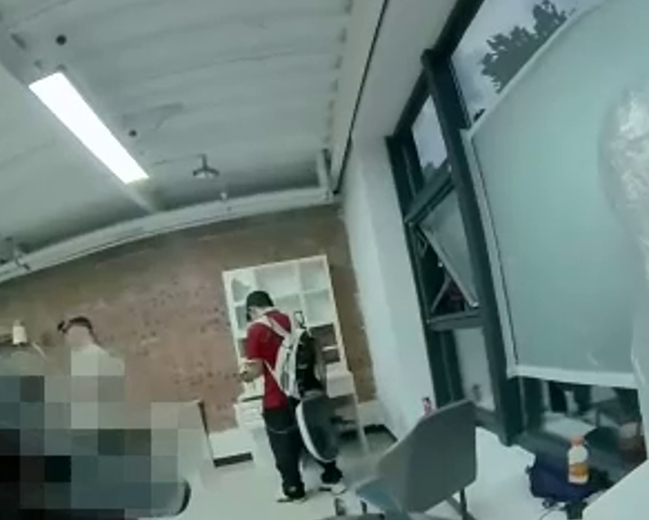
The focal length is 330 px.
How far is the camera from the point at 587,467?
2.586ft

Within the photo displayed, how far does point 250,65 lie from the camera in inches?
84.71

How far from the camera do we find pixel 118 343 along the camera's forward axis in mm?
3205

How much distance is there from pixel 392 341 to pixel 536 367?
1312 mm

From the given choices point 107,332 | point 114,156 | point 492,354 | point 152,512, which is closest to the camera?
point 152,512

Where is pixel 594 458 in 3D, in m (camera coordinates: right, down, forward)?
(1.034, 0.721, 0.872)

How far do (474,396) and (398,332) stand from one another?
0.761 m

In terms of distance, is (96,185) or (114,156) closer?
(114,156)

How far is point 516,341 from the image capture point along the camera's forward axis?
1407 millimetres

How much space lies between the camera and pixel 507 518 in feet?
2.905

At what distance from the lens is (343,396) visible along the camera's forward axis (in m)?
2.954

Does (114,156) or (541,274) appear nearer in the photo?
(541,274)

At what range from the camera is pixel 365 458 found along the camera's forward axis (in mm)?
2469

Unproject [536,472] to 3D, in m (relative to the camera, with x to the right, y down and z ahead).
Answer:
(0.759, 0.740, 0.886)

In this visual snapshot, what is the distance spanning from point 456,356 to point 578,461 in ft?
4.955

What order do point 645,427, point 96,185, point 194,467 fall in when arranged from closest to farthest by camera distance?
point 645,427 → point 194,467 → point 96,185

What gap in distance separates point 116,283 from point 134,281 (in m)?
0.208

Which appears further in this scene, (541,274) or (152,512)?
(541,274)

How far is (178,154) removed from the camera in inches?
112.29

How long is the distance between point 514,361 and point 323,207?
267.5 cm

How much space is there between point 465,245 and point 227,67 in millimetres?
1885

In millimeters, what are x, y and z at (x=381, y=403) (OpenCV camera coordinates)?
(547, 1421, 3090)

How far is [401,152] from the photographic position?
8.996 feet
